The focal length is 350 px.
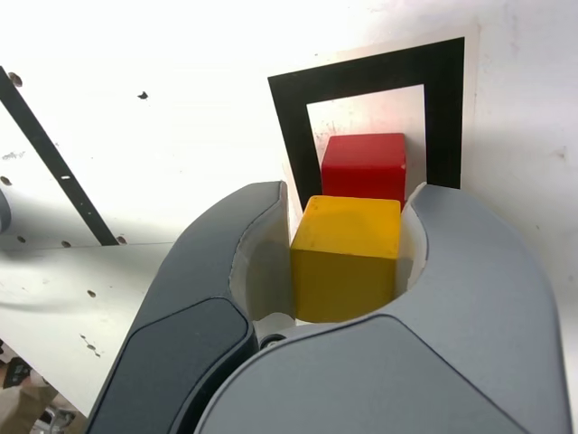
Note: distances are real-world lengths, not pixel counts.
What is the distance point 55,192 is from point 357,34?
0.841ft

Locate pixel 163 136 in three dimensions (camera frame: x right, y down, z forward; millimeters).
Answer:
(-80, -52, 229)

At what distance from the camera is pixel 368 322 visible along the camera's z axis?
2.52 inches

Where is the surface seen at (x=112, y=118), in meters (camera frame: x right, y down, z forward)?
(-0.114, -0.064, 0.229)

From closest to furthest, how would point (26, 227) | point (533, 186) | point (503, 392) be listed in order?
point (503, 392) < point (533, 186) < point (26, 227)

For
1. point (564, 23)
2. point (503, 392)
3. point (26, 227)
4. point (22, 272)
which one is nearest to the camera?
point (503, 392)

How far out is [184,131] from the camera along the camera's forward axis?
0.732 ft

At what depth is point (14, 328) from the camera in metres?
0.451

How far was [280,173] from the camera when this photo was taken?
0.226 meters

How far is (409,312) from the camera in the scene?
65 millimetres

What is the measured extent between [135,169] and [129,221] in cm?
5.4

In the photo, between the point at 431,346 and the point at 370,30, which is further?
the point at 370,30

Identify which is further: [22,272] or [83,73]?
[22,272]

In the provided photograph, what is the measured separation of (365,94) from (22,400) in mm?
2182

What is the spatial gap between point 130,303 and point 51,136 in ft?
0.586

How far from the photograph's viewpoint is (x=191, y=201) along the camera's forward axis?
25.6cm

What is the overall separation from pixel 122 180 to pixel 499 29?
0.808 feet

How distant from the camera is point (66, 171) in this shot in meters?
0.266

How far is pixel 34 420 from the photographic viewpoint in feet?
5.754

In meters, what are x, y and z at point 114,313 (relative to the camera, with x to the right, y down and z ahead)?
(-0.183, 0.102, 0.373)

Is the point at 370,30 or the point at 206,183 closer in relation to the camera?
the point at 370,30

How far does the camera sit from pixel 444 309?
65mm

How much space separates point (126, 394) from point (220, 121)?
6.94 inches
